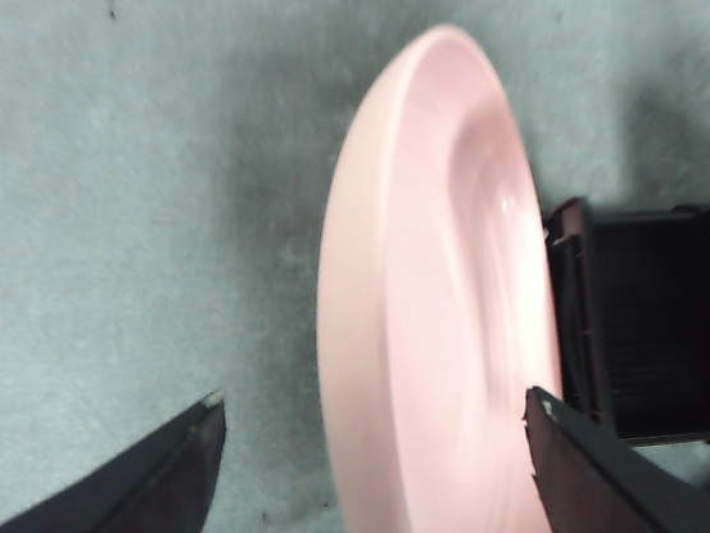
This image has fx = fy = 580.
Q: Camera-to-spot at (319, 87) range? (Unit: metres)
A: 0.306 m
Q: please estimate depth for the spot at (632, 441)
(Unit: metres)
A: 0.269 m
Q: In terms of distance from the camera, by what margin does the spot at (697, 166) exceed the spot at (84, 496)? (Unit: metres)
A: 0.224 m
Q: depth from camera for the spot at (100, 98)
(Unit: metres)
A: 0.300 m
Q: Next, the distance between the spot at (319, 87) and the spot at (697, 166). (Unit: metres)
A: 0.207 m
